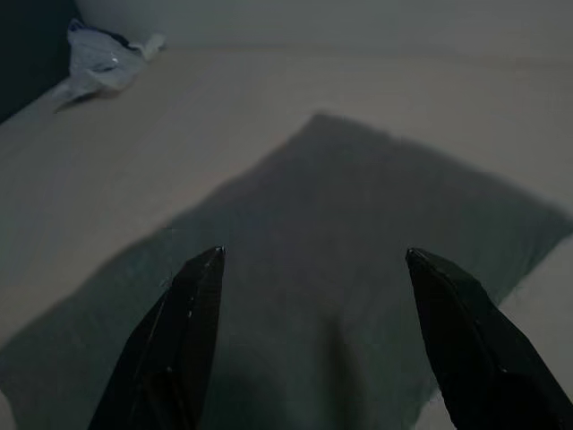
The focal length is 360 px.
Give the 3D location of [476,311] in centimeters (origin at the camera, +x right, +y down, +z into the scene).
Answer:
(4.1, 2.2, 7.8)

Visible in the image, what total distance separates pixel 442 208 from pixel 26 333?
321 millimetres

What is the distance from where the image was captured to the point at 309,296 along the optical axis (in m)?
0.225

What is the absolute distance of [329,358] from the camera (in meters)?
0.197

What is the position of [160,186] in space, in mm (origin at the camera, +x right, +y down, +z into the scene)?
(-162, -30, 466)

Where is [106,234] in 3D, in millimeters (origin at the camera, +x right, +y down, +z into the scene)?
(-207, 28, 417)

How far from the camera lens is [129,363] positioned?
68 millimetres

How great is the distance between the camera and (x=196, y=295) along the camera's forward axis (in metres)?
0.083

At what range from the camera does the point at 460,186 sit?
277 millimetres

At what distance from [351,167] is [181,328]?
261 millimetres

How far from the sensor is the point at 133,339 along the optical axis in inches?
2.93

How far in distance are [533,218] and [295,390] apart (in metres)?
0.205

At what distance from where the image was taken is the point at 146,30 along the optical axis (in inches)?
32.50

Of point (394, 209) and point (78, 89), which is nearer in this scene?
point (394, 209)

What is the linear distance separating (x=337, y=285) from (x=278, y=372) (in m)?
0.063

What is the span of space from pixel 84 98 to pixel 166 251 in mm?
589

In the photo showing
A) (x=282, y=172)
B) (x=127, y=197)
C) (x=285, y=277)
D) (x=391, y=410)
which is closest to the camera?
(x=391, y=410)

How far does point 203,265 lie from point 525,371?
7.3 cm

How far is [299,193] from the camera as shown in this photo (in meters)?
0.301

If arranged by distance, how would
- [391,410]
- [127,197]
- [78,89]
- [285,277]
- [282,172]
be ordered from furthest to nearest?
1. [78,89]
2. [127,197]
3. [282,172]
4. [285,277]
5. [391,410]

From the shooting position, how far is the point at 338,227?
0.875 feet

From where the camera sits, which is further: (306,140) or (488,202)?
(306,140)

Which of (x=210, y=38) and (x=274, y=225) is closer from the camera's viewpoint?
(x=274, y=225)
